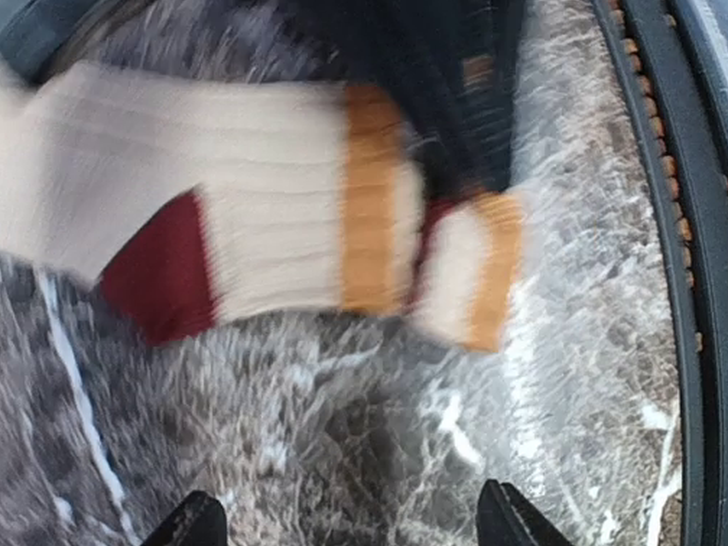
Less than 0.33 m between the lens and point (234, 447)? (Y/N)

Y.

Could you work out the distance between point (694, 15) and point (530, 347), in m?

0.167

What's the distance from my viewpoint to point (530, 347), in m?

0.148

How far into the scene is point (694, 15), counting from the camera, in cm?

16.6

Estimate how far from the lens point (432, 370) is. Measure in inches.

5.8

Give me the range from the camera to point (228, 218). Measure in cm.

15.1

